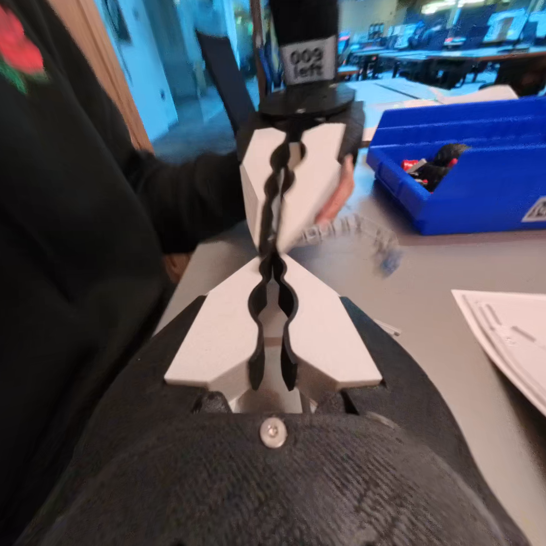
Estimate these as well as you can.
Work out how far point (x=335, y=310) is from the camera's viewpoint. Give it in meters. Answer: About 0.088 m from the camera.
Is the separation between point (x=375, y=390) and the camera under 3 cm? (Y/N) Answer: N
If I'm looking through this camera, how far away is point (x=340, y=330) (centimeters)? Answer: Somewhere near 7.9 cm.
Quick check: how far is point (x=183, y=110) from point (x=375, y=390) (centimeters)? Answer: About 596.6 cm, straight-line.
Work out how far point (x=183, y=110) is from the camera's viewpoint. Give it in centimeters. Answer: That's 465.1 cm.
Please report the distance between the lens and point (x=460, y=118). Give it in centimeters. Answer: Somewhere near 36.8 cm.
